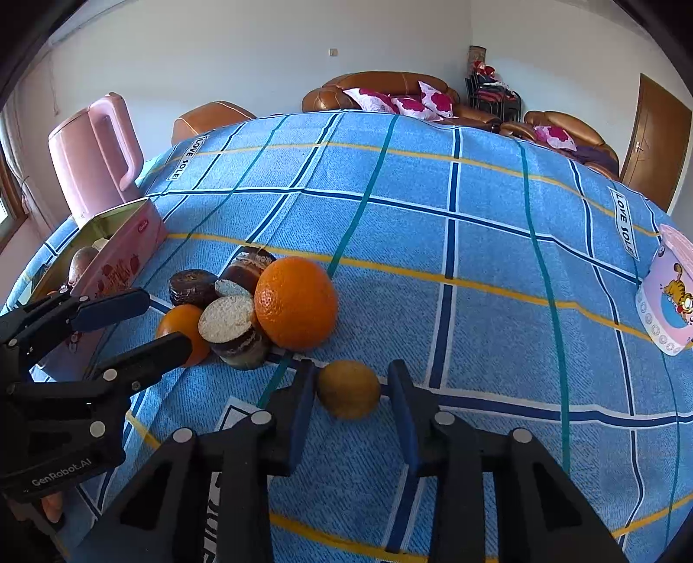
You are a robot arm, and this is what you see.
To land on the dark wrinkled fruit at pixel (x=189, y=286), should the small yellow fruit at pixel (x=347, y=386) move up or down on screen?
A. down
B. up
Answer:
B
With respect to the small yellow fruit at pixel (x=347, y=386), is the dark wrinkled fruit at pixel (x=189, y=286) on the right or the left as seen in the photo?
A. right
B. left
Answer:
B
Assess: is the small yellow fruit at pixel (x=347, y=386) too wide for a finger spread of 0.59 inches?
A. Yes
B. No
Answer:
A
